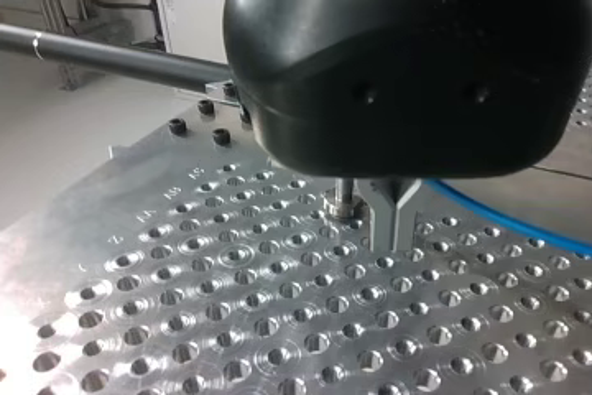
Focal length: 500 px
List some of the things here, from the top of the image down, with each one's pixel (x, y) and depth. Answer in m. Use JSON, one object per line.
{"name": "black tube", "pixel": [157, 68], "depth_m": 0.464}
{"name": "black socket head bolt", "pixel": [206, 107], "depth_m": 0.320}
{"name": "black socket head bolt", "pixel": [178, 127], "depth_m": 0.297}
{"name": "black socket head bolt", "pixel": [222, 137], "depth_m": 0.289}

